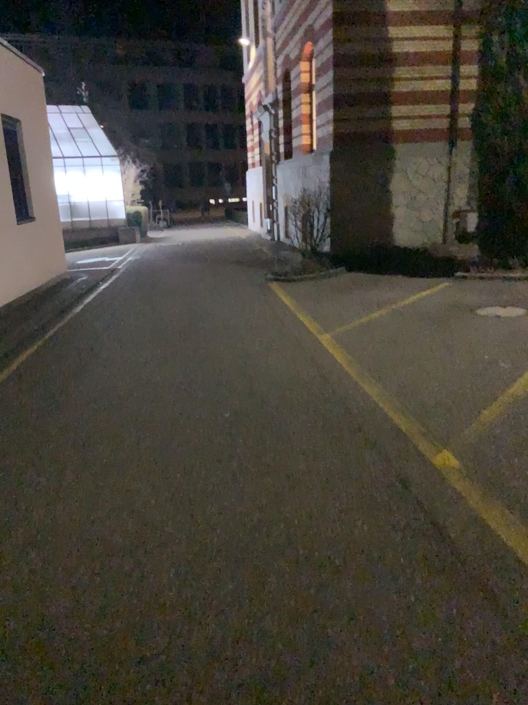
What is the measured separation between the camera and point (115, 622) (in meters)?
2.20

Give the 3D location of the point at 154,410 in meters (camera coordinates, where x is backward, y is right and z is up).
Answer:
(-4.47, -0.84, -0.50)

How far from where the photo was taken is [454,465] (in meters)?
3.28

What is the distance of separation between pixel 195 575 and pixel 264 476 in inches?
36.5

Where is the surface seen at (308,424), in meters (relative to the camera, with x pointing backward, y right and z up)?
(-4.03, 0.31, -0.55)

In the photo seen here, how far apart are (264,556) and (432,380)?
260cm

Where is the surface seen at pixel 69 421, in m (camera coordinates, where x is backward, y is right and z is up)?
(-4.35, -1.45, -0.57)

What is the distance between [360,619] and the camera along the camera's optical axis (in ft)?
7.04

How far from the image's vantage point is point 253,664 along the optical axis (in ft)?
6.49

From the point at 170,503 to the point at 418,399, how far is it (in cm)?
213

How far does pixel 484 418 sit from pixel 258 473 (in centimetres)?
161

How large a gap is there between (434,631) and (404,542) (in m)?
0.54

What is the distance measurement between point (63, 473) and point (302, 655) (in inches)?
79.0

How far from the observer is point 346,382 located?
4.80 metres

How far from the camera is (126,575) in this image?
247cm

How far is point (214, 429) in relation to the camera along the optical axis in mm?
4031

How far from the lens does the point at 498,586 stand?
228cm

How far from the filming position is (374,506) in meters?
2.91

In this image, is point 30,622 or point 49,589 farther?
point 49,589
